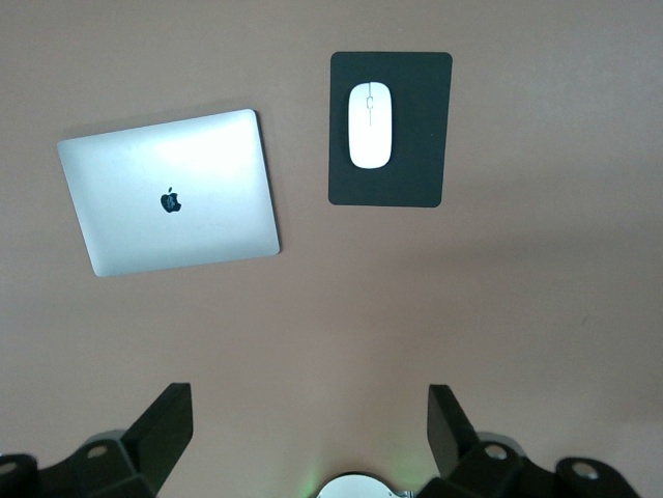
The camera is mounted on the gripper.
<question>With only a small cloth at hand, which would be harder to cover completely, the silver laptop or the mouse?
A) the silver laptop B) the mouse</question>
<answer>A</answer>
<question>If the left arm grips the mouse across its width and the right arm grips the silver laptop the same way, which arm's gripper is open narrower, left arm or right arm?
A) left arm B) right arm</question>
<answer>A</answer>
<question>To approach the silver laptop from the side facing the mouse, do I come in from the left or right, in the camera view?
A) right B) left</question>
<answer>A</answer>
<question>If the image is given a quarter turn clockwise, would the silver laptop end up below or above the mouse?
A) above B) below</question>
<answer>A</answer>
